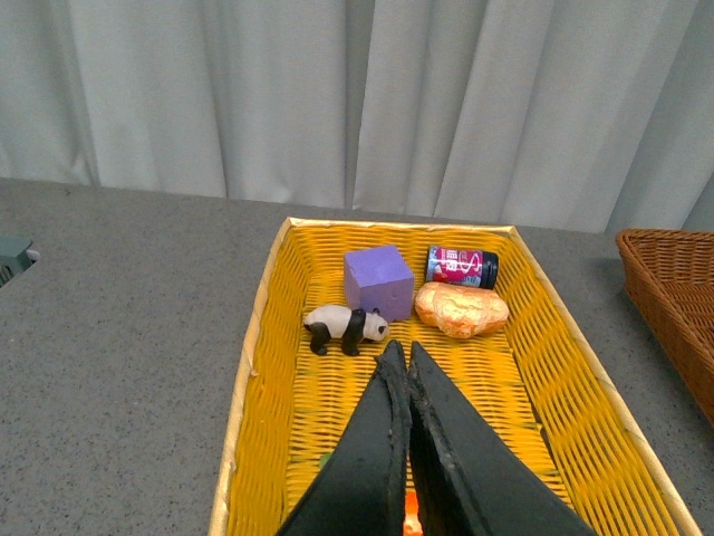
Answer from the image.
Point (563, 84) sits 55.8 cm from the camera.
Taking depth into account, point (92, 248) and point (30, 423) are 26.9 cm apart.
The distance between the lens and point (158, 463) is 34.1 cm.
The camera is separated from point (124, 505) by 31.4 cm.
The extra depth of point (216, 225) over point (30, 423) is 26.9 cm.
